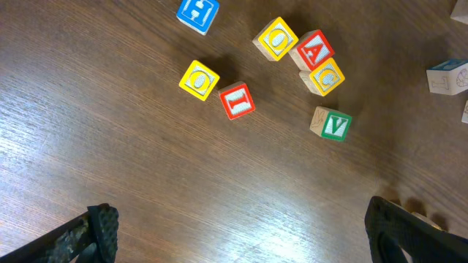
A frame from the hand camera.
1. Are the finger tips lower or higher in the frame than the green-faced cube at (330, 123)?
Lower.
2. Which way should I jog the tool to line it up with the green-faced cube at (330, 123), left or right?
Right.
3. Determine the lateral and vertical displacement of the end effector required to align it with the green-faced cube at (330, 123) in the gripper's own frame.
Right by 10.7cm, down by 3.5cm.
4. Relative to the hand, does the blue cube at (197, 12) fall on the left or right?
Left.
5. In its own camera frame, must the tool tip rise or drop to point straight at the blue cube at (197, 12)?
Up.
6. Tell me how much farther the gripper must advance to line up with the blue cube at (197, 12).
17.3cm.
